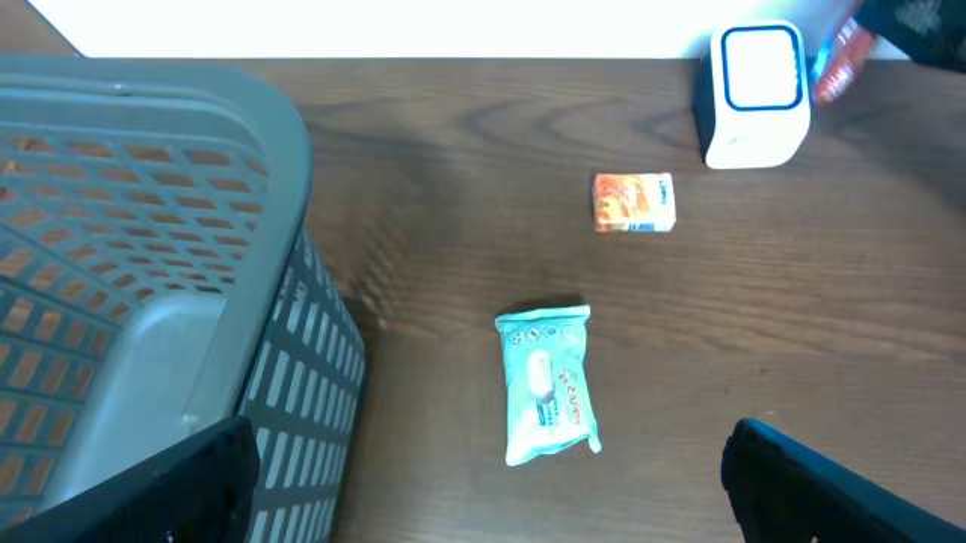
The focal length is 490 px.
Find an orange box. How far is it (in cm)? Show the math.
Pixel: (631, 195)
Opposite edges: (593, 202), (673, 202)
Size in the image = 673 - 593 = 80 px
Real size ≈ 7.6 cm
Distance from the camera = focal length * real size / size in the image = 490 * 7.6 / 80 = 46.5 cm
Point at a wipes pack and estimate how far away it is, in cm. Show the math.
Pixel: (551, 421)
Opposite edges: (541, 310), (553, 453)
Size in the image = sqrt((553 - 541)^2 + (453 - 310)^2) = 144 px
Real size ≈ 11.9 cm
Distance from the camera = focal length * real size / size in the image = 490 * 11.9 / 144 = 40.5 cm
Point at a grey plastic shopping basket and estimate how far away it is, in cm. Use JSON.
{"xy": [175, 323], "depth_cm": 46.0}
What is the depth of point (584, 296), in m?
0.467
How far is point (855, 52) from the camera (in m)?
0.379
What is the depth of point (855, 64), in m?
0.388
